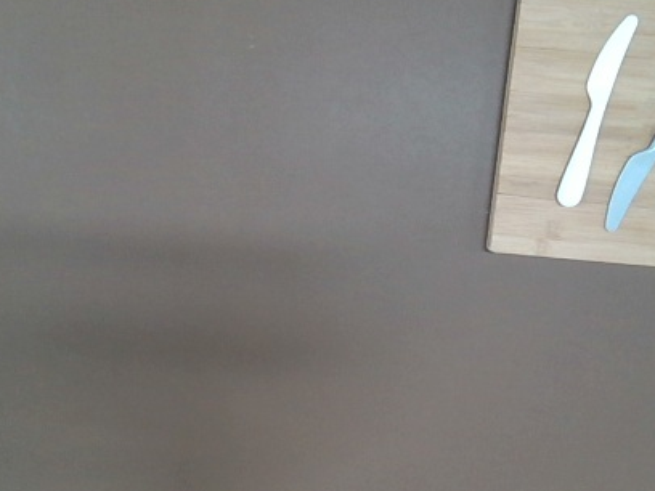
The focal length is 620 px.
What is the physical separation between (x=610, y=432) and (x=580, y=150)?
290 mm

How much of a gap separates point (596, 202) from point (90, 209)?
0.485 m

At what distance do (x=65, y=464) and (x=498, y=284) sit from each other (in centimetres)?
49.3

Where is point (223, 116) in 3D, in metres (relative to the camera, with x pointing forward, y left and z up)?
(0.600, 0.098, 0.122)

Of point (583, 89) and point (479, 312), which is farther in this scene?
point (479, 312)

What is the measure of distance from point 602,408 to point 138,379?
47.7cm

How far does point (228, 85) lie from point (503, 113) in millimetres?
257

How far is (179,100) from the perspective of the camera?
1.965ft

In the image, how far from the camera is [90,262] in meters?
0.621

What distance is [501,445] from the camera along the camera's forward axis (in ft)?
2.068

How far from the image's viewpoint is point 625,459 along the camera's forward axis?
0.628 meters

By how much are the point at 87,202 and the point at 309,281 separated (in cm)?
23.2

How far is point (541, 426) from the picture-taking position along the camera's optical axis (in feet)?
2.055

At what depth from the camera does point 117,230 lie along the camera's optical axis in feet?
2.021

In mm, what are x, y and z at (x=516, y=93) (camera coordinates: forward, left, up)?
(575, -172, 138)

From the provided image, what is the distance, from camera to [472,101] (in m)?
0.590

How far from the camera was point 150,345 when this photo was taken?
629mm

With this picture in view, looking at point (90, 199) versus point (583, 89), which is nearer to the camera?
point (583, 89)

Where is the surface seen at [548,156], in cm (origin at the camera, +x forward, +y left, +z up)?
(57.8, -20.4, 8.2)

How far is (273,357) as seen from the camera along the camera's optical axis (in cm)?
62.7
